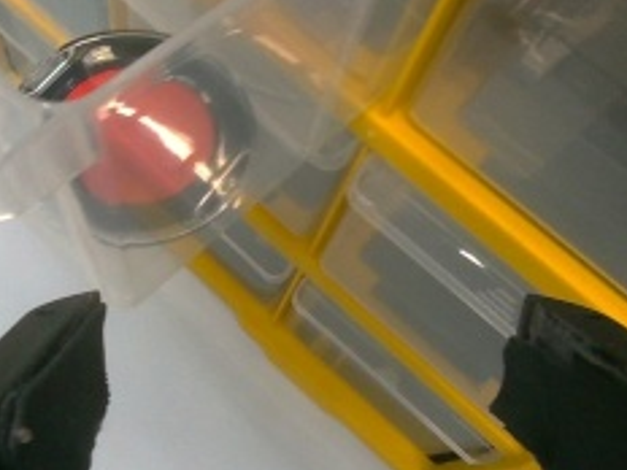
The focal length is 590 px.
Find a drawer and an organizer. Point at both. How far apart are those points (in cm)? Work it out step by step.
Drawer: pixel (333, 336), depth ≈ 27.2 cm
Organizer: pixel (501, 139), depth ≈ 15.2 cm
Offset across the image ≈ 6.4 cm
Depth offset = 27.2 - 15.2 = 12.0 cm
Straight-line distance = √(offset across the image² + depth offset²) = √(6.4² + 12.0²) = 13.6 cm
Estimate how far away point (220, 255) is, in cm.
34.5
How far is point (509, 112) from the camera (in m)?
0.145
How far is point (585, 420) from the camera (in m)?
0.081
